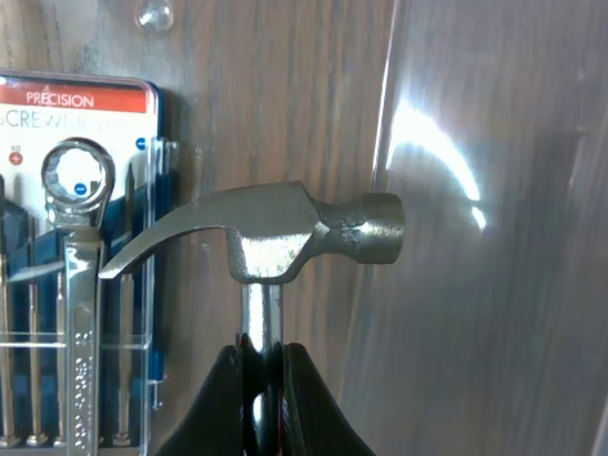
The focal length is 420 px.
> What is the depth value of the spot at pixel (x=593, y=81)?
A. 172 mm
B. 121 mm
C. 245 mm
A
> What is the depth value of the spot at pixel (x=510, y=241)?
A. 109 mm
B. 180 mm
B
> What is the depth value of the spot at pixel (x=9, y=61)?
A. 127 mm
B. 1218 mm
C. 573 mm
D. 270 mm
A
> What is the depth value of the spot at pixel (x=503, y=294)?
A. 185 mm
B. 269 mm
A
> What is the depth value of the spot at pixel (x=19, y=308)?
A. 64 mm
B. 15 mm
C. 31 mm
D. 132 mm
D
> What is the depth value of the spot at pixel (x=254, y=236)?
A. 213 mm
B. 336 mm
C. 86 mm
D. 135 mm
C
